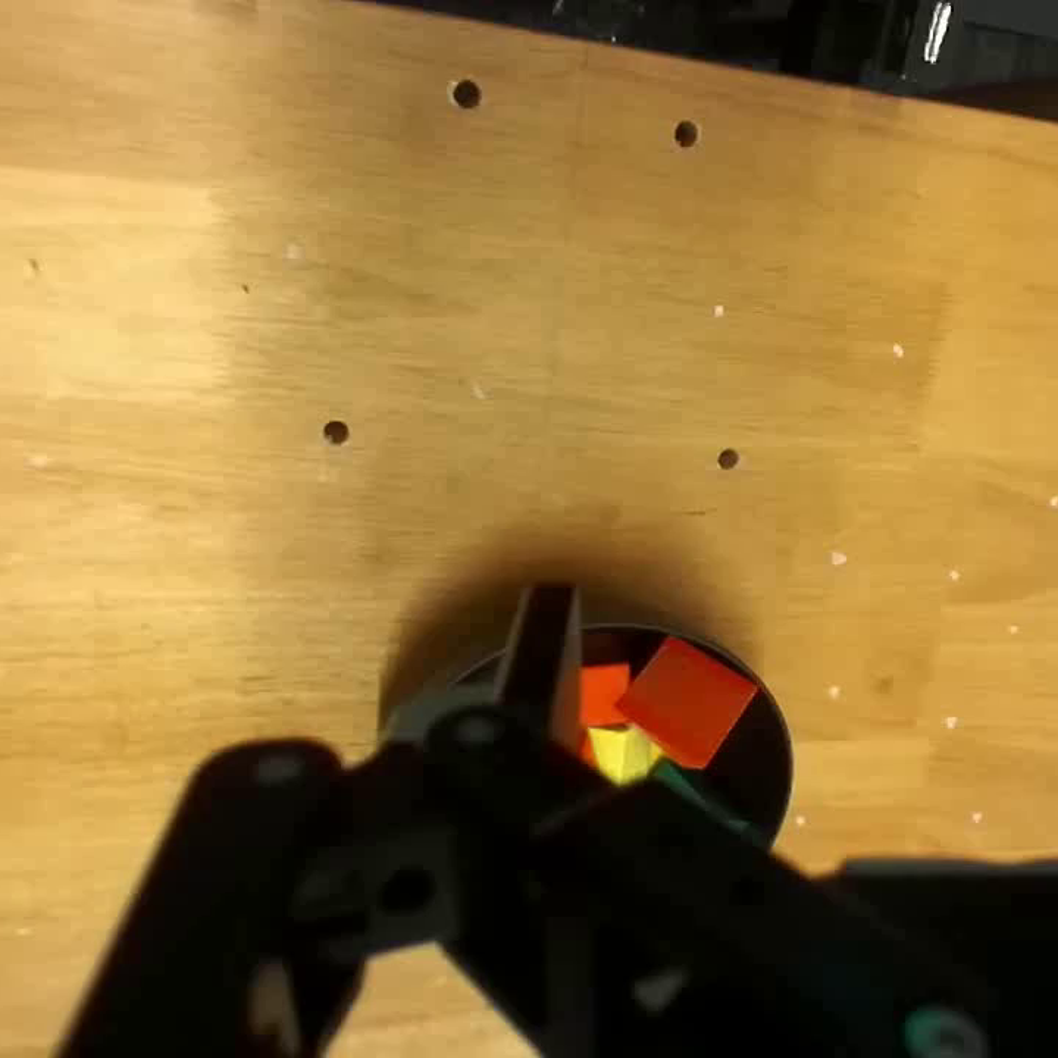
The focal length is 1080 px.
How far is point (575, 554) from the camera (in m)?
0.461
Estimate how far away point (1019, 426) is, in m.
0.493
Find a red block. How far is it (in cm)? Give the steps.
Position in the image: (685, 703)
Edge pixels: (640, 673), (728, 731)
Size in the image = √((728 - 640)² + (731 - 673)²) = 105 px
Physical size ≈ 4.4 cm
Depth = focal length · physical size / size in the image = 1080 · 4.4 / 105 = 45.3 cm
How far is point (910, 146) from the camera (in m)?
0.428
